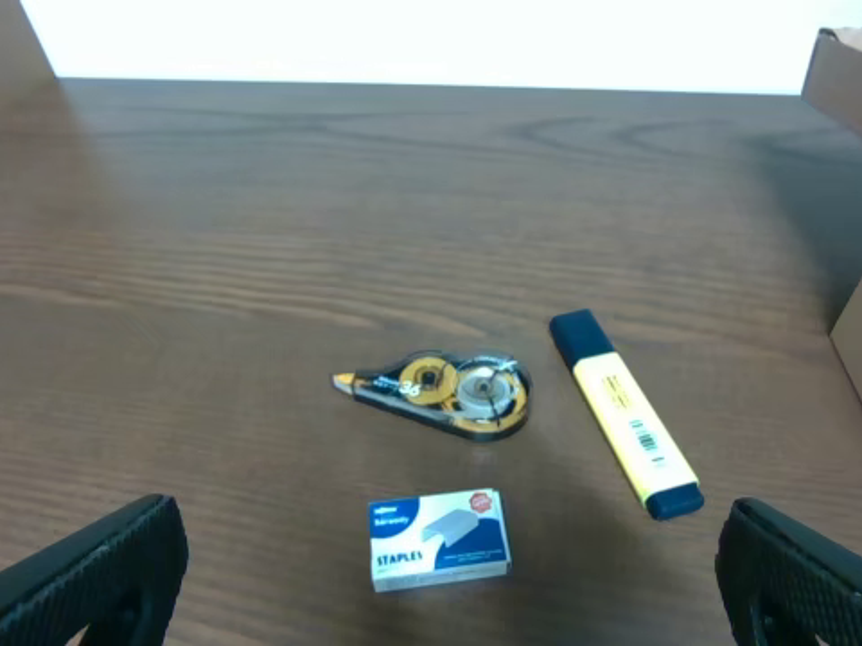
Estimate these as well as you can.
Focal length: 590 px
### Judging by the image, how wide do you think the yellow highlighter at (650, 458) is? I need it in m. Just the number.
0.024

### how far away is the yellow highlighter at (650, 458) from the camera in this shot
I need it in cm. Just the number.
24.6

